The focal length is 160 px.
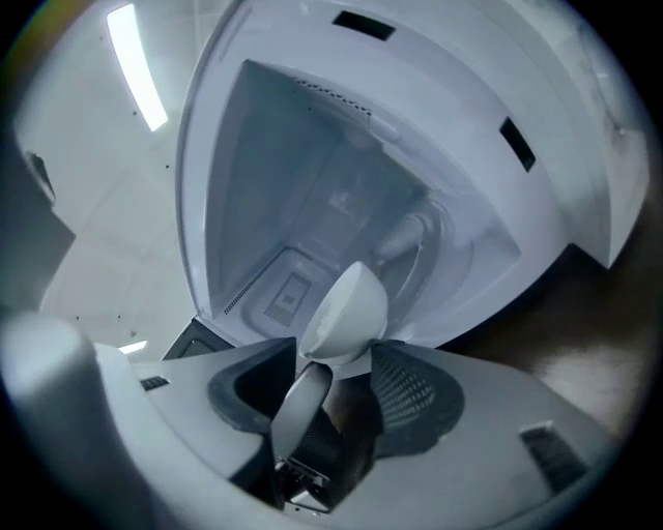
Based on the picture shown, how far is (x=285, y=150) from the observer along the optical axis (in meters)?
0.131

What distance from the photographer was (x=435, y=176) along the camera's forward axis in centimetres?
8.9

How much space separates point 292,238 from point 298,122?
287mm

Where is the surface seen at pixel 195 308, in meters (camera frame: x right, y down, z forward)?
(-0.198, 0.067, 0.176)

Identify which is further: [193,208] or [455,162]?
[193,208]

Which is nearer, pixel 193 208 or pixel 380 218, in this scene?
pixel 193 208

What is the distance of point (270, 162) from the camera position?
122mm

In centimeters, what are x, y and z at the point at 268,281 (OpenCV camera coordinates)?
(-13.0, 3.7, 30.1)

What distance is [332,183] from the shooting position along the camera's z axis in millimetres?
299

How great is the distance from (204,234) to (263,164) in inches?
2.95

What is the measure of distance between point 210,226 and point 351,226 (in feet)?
0.951

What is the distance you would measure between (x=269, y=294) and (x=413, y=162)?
301mm

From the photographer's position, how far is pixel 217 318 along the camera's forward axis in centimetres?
19.1

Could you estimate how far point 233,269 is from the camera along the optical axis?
7.11 inches

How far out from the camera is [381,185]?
28.3cm

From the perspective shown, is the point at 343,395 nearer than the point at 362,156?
Yes

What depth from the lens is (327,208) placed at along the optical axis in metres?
0.333

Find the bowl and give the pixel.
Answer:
(346, 305)
